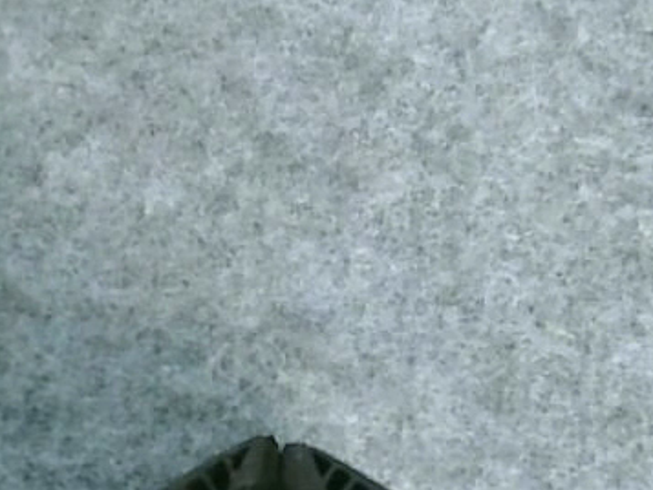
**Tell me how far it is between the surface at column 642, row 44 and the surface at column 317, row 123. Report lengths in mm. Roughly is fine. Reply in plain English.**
The distance separating the surface at column 642, row 44 and the surface at column 317, row 123 is roughly 61mm.

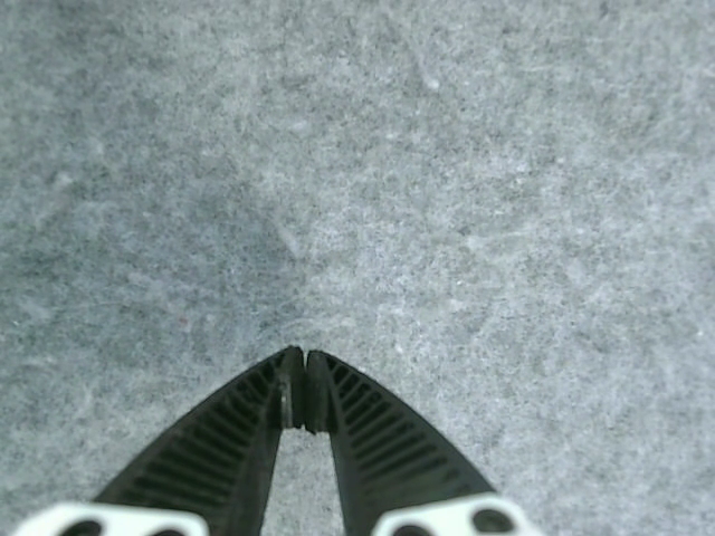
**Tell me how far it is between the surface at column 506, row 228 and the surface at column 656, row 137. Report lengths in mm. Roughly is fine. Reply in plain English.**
The distance separating the surface at column 506, row 228 and the surface at column 656, row 137 is roughly 49mm.

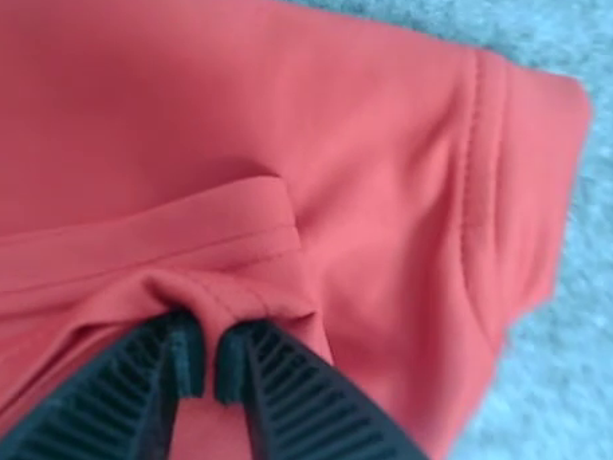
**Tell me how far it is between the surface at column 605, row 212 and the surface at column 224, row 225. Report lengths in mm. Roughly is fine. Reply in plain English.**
The distance separating the surface at column 605, row 212 and the surface at column 224, row 225 is roughly 99mm.

